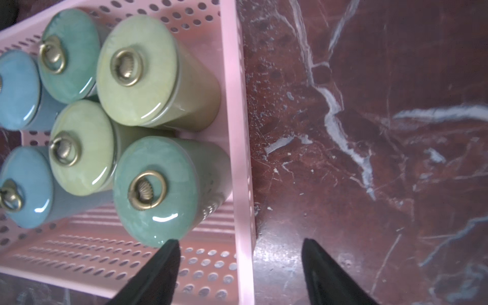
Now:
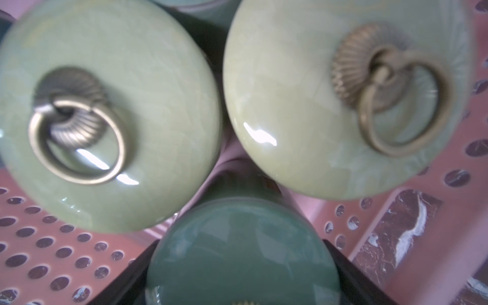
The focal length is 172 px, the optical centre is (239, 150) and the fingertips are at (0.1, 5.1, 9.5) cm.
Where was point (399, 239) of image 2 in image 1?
[325, 125]
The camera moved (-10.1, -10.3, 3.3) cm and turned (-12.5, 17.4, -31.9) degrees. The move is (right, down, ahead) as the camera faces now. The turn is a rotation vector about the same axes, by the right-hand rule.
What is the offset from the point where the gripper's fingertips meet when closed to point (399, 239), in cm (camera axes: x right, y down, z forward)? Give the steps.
Same point in image 1: (325, 125)
Lens distortion: small
Without the rotation = (325, 125) rotated by (12.5, -17.4, 31.9) degrees = (280, 124)
Shift in x = 280 - 399 = -119 px
Pixels from centre = 280 - 239 = 41 px
Depth = (focal length × move right - pixels from centre × move ahead) / shift = (172 × (-10.1) - 41 × 3.3) / (-119) = (-1737.2 - 135.3) / (-119) = -1872.5 / (-119) = 15.7 cm
Right of the camera ≈ 14.7 cm
Down from the camera ≈ 7.7 cm
From the fingertips = (right, down, depth) - fingertips = (14.7, 7.7, 15.7) - (0.1, 5.1, 9.5) = (14.6, 2.6, 6.2) cm
Would closing now pinch that exact spot? no
